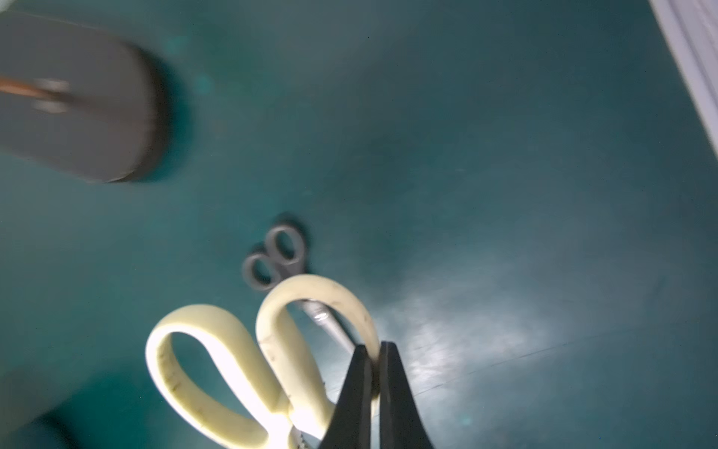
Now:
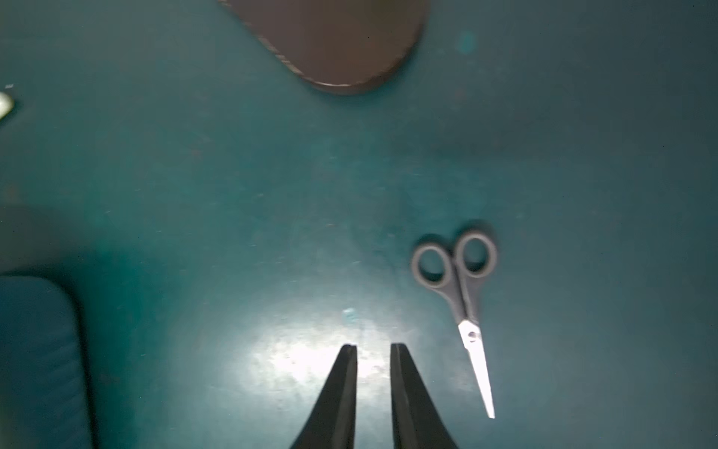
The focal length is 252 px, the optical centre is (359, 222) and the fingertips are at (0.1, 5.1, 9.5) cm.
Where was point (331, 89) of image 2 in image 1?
[126, 180]
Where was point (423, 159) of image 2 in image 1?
[221, 191]
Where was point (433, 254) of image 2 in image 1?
[259, 262]
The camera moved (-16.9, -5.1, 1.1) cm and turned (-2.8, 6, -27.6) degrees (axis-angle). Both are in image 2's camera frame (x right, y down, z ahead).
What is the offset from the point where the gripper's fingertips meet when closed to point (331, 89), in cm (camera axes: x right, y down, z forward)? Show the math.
In image 1: (126, 180)
Lens distortion: small
Corrected for the turn = (126, 180) rotated by (2.8, -6, 27.6) degrees = (124, 39)
Shift in x = 124 - 331 = -207 px
Pixels from centre = 124 - 359 = -235 px
Depth = (focal length * move right - pixels from centre * move ahead) / shift = (252 * (-16.9) - (-235) * 1.1) / (-207) = (-4258.8 - (-258.5)) / (-207) = -4000.3 / (-207) = 19.3 cm
Right of the camera ~ -2.2 cm
Down from the camera ~ -9.5 cm
From the fingertips = (right, down, depth) - fingertips = (-2.2, -9.5, 19.3) - (0.1, 5.1, 9.5) = (-2.3, -14.6, 9.8) cm
Between the fingers? no
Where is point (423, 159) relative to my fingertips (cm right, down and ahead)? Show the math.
In image 1: (221, 191)
Lens distortion: small
Corrected for the turn = (221, 191) rotated by (2.8, -6, 27.6) degrees = (220, 105)
Shift in x = 220 - 423 = -203 px
Pixels from centre = 220 - 359 = -139 px
Depth = (focal length * move right - pixels from centre * move ahead) / shift = (252 * (-16.9) - (-139) * 1.1) / (-203) = (-4258.8 - (-152.9)) / (-203) = -4105.9 / (-203) = 20.2 cm
Right of the camera ~ 5.1 cm
Down from the camera ~ -4.7 cm
From the fingertips = (right, down, depth) - fingertips = (5.1, -4.7, 20.2) - (0.1, 5.1, 9.5) = (5.0, -9.8, 10.7) cm
Between the fingers? no
